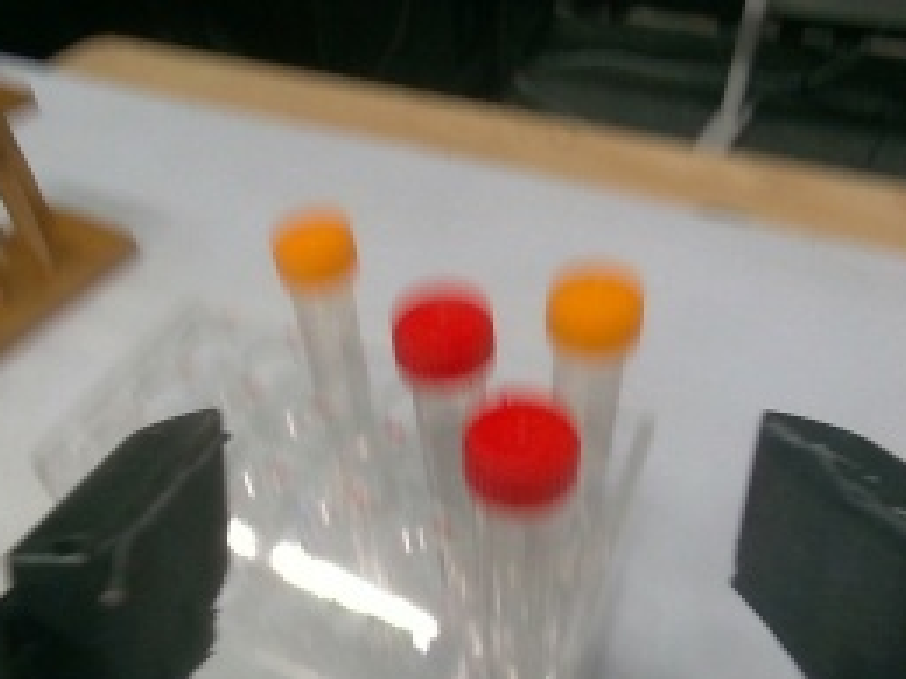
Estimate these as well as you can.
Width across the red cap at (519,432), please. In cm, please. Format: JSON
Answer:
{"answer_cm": 2}
